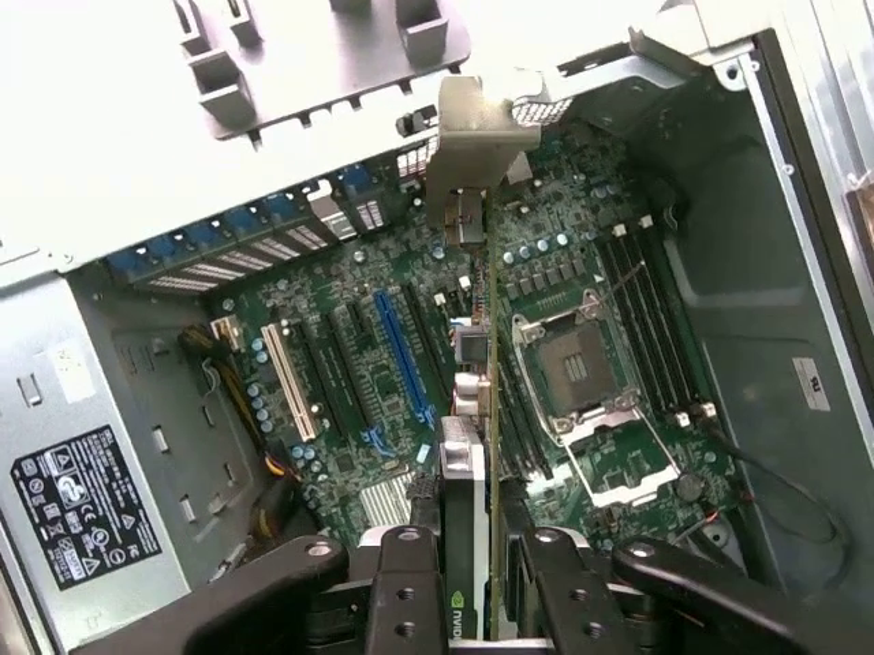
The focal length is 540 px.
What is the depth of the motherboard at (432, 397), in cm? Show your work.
True span ≈ 30.7 cm
Endpoints: (288, 451), (682, 305)
Span in the image = √((682 − 288)² + (451 − 305)²) = 420 px
Depth = focal length × true span ÷ span in the image = 540 × 30.7 ÷ 420 = 39.5 cm
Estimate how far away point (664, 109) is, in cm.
29.7
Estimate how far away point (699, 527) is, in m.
0.413
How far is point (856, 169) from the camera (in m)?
0.419
